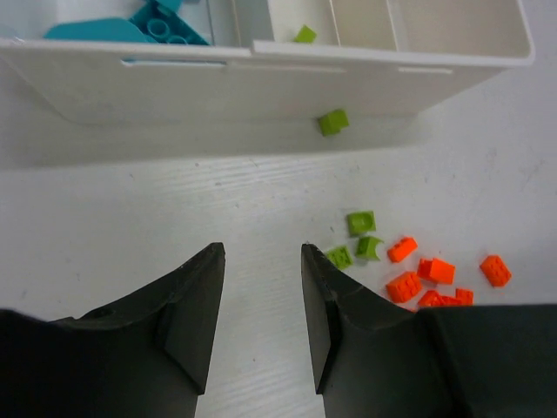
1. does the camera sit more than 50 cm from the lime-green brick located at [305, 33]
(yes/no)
No.
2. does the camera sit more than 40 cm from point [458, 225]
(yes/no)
No.
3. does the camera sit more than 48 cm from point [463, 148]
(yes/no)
No.
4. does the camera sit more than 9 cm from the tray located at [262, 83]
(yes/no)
Yes.
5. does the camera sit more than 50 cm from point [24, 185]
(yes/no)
No.
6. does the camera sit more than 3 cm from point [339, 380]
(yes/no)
Yes.
